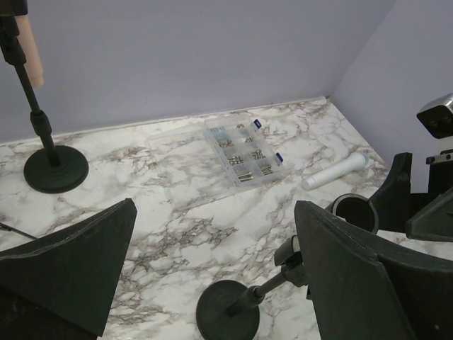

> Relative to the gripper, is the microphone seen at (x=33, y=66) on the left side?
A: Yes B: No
A
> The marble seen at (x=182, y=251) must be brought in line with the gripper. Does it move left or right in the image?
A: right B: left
A
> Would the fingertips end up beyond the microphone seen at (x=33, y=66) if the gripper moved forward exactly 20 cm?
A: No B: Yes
A
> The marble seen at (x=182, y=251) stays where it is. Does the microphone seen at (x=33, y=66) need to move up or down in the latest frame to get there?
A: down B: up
A
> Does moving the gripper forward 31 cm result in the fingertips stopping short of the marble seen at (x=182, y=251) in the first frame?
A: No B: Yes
A
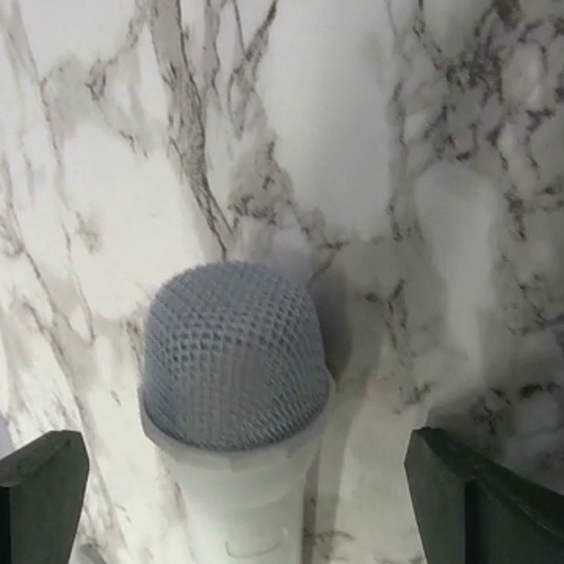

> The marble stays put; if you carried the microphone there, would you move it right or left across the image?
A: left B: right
B
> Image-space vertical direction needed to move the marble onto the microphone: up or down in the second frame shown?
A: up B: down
B
